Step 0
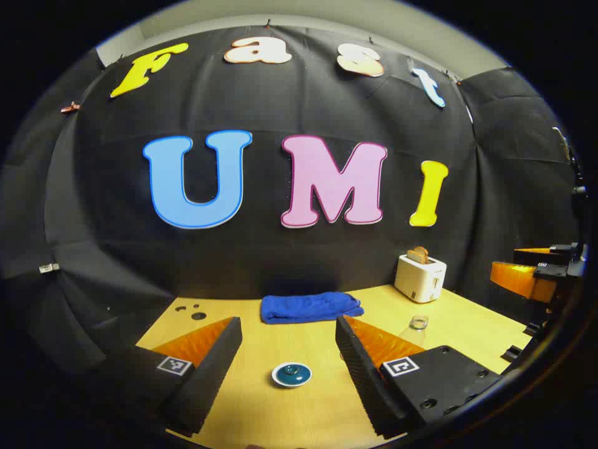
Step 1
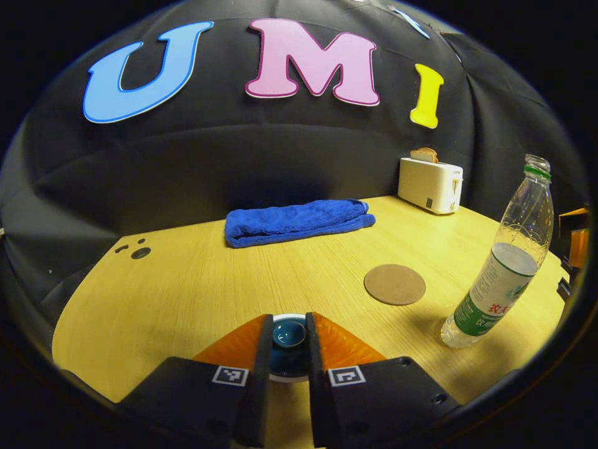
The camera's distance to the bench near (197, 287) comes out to 26.7 centimetres.
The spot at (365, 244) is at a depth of 36.3 centimetres.
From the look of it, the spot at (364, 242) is 37.3 centimetres from the camera.
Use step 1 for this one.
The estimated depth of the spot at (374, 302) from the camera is 22.3 centimetres.
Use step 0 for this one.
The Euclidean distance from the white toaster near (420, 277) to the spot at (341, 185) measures 44.3 centimetres.
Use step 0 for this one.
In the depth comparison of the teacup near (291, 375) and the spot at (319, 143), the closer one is the teacup near (291, 375).
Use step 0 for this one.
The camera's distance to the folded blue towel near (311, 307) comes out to 62.8 centimetres.
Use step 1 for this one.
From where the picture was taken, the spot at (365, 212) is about 45.3 centimetres away.
